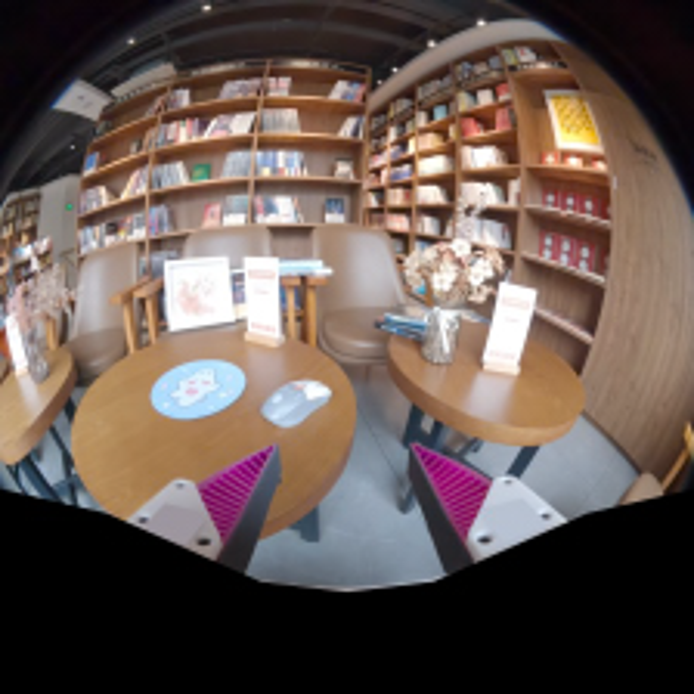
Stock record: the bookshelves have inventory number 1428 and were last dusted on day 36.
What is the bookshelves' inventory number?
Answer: The bookshelves' inventory number is 1428.
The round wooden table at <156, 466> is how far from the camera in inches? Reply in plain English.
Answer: In this image, the depth of the round wooden table at <156, 466> is roughly 11.0 in.
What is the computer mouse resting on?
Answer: A round wooden table
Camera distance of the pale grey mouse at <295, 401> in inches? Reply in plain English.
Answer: The camera's distance to the pale grey mouse at <295, 401> comes out to 16.5 in.
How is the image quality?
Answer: The image is fairly bright but soft and low in resolution, with strong fisheye distortion.
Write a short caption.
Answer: A two-jawed gripper faces round wooden tables in a cosy room lined with bookshelves.
